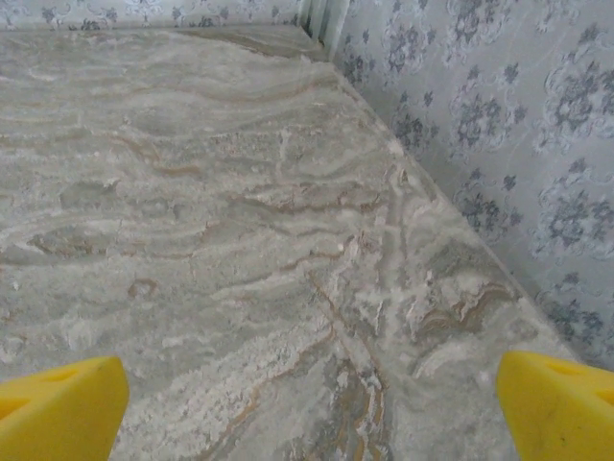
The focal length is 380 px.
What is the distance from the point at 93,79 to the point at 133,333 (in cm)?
22.1

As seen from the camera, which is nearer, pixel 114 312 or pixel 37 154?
pixel 114 312

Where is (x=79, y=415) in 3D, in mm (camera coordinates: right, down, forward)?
(-47, 38, 77)

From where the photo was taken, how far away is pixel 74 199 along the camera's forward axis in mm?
230

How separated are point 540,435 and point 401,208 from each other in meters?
0.218

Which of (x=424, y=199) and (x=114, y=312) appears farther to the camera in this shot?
(x=424, y=199)

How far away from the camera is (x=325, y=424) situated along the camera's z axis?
186mm

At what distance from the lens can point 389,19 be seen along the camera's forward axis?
38.8cm

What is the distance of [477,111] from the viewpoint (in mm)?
328

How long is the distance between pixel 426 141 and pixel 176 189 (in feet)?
0.850

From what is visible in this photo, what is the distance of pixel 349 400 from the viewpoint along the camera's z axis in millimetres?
196

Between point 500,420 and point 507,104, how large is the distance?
0.237 metres

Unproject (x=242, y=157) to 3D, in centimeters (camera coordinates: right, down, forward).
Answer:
(-5.0, -5.5, 28.2)

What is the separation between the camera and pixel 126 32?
346 mm

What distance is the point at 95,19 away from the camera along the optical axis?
0.359 meters

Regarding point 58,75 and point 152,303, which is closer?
point 152,303

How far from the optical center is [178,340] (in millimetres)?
195

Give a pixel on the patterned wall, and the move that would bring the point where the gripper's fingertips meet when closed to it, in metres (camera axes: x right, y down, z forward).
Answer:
[498,115], offset (0.159, -0.132, 0.219)
